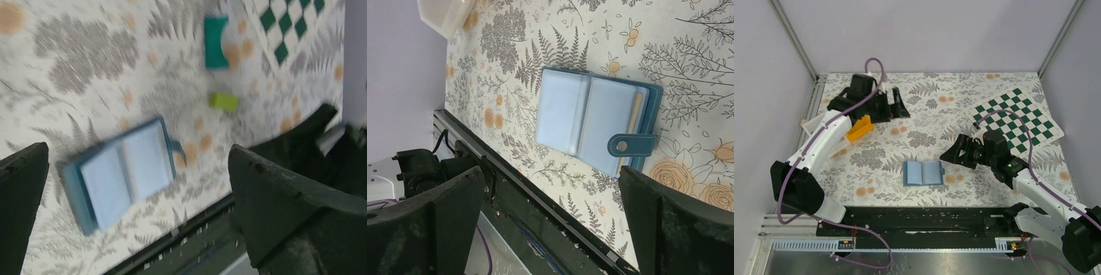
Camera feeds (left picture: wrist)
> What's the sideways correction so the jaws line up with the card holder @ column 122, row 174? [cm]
2.1 left
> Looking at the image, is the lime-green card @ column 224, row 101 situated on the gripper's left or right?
right
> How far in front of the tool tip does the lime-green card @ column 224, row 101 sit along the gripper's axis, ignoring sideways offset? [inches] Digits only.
9.1
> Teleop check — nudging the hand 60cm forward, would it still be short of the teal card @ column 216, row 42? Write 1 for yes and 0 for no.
0
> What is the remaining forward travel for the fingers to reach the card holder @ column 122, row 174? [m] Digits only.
0.105
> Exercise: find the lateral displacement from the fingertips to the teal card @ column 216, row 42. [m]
0.114 right
